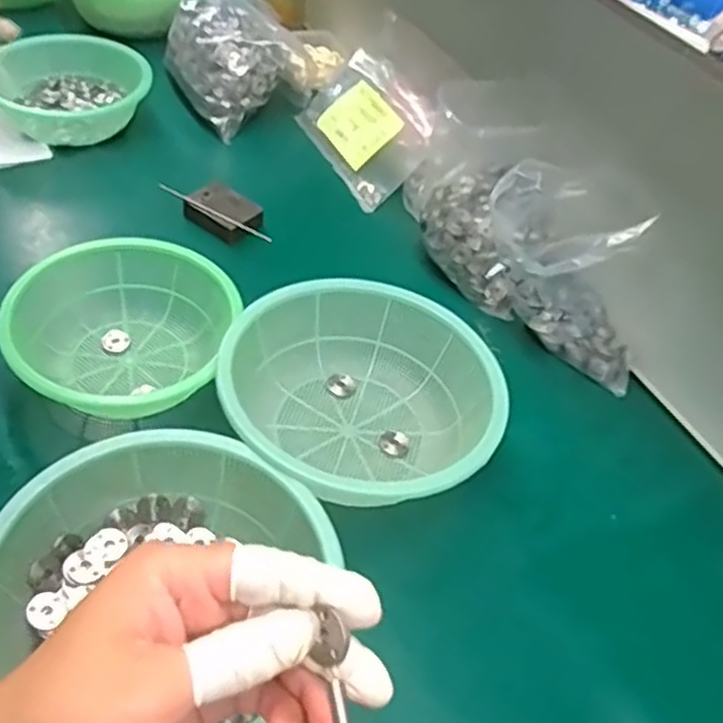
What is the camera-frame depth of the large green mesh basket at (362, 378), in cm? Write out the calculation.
Edge pixels: (216, 393), (508, 393)
Physical size across the line of sight ≈ 20.2 cm
Apparent size = 508 - 216 = 292 px
Focal length ≈ 750 px
Depth = focal length * physical size / apparent size = 750 * 20.2 / 292 = 51.9 cm
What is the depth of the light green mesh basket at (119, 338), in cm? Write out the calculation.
Edge pixels: (0, 310), (242, 310)
Physical size across the line of sight ≈ 17.8 cm
Apparent size = 242 - 0 = 242 px
Depth = focal length * physical size / apparent size = 750 * 17.8 / 242 = 55.2 cm
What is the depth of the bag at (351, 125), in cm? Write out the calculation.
Edge pixels: (321, 90), (408, 176)
Physical size across the line of sight ≈ 12.5 cm
Apparent size = sqrt((408 - 321)^2 + (176 - 90)^2) = 122 px
Depth = focal length * physical size / apparent size = 750 * 12.5 / 122 = 76.8 cm
